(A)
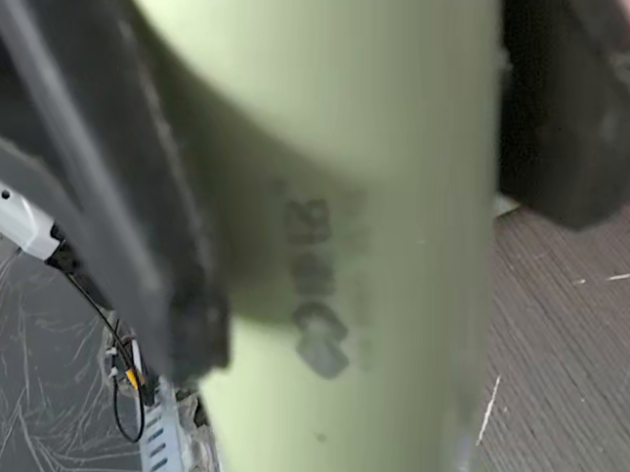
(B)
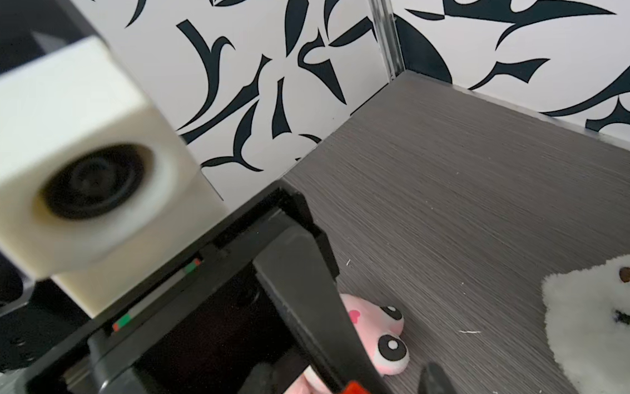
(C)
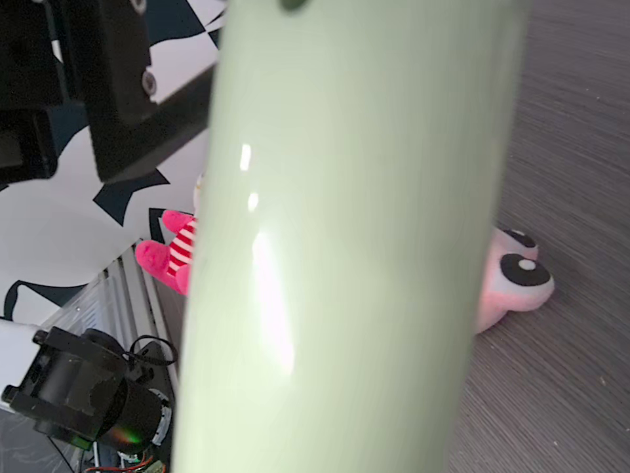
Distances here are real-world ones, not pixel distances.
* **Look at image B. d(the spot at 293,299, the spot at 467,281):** 40.4 cm
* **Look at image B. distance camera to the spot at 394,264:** 51.7 cm
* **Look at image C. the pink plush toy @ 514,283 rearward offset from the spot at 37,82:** 16.4 cm
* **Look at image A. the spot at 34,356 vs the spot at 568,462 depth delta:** 30.8 cm
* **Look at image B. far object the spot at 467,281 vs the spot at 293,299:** The spot at 467,281
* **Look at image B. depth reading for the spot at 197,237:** 13.7 cm
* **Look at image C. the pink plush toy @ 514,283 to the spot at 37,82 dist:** 26.7 cm
